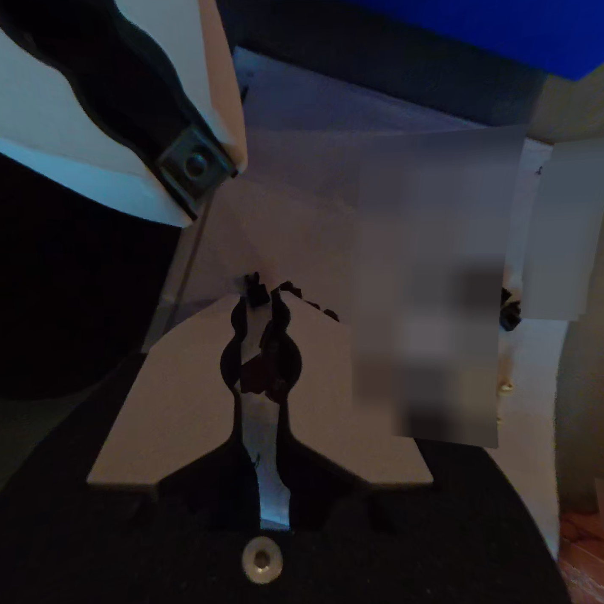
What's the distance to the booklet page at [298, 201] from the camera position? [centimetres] 15.7 centimetres
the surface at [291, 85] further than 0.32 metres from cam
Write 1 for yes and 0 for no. 0
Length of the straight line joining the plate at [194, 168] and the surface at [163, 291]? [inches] 2.6 inches
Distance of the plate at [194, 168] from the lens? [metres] 0.093 metres
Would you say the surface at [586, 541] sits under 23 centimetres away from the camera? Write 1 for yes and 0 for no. 1
